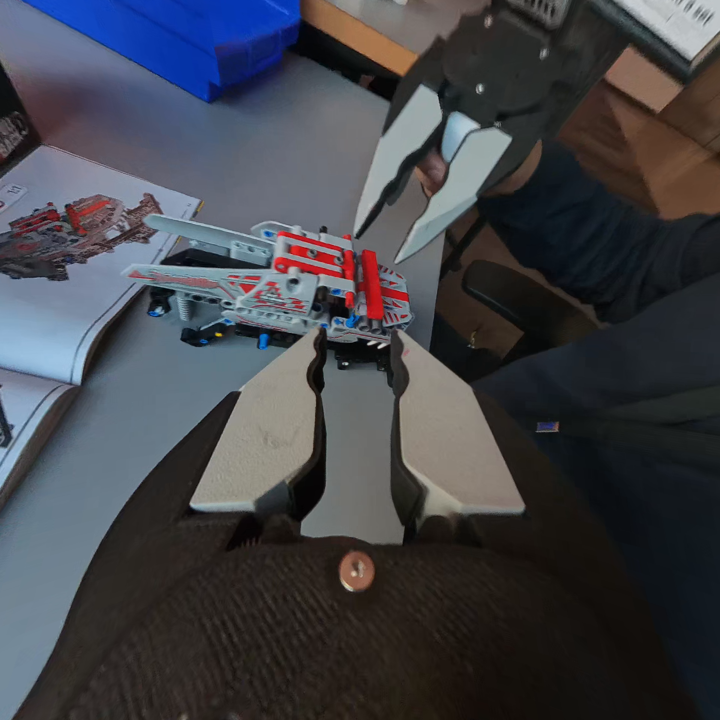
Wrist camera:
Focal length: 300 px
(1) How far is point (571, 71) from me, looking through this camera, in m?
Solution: Estimated at 0.182 meters.
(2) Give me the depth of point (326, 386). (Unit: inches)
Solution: The camera is 9.4 inches from point (326, 386).
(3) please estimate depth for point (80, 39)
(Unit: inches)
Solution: Close to 12.8 inches.
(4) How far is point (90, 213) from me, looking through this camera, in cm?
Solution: Point (90, 213) sits about 24.0 centimeters away.
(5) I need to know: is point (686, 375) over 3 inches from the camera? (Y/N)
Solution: Y
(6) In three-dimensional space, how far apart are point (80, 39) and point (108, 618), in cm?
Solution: I'd say 54.4 centimeters.
